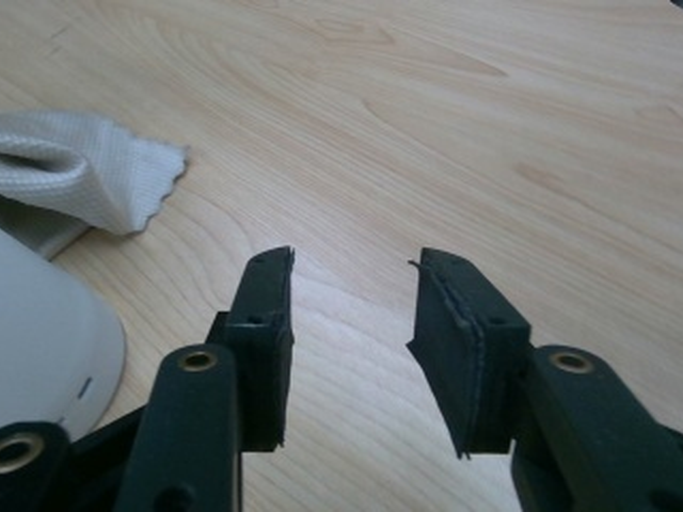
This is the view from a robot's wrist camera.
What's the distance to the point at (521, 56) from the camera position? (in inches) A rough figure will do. About 10 in
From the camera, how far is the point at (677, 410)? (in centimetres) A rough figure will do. About 16 cm
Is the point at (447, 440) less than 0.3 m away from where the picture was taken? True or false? True
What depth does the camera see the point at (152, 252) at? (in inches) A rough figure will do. About 9 in
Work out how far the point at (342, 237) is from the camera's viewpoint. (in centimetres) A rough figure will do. About 22 cm
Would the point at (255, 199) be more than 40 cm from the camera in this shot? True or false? False
